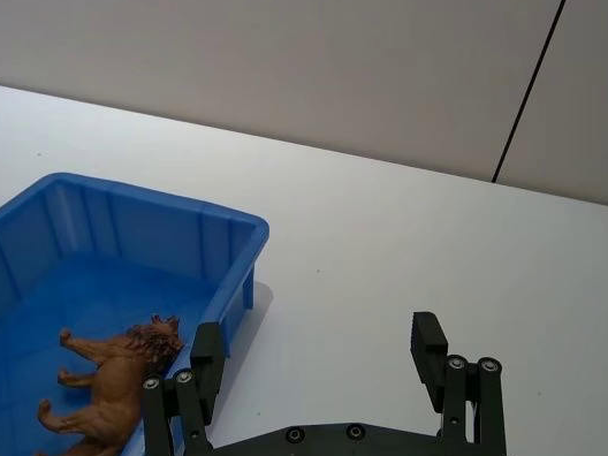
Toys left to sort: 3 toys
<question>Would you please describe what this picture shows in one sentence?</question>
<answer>A brown toy lion lies on its side in a blue plastic bin on a white surface, with a black two-fingered gripper in the foreground.</answer>
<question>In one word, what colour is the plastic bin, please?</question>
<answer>Blue</answer>
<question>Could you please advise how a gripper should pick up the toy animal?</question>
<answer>Grip gently around its body.</answer>
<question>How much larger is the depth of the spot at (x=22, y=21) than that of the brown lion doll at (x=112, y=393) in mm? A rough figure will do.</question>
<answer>299 mm</answer>
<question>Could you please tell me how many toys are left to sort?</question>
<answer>There are 3 toys left to sort.</answer>
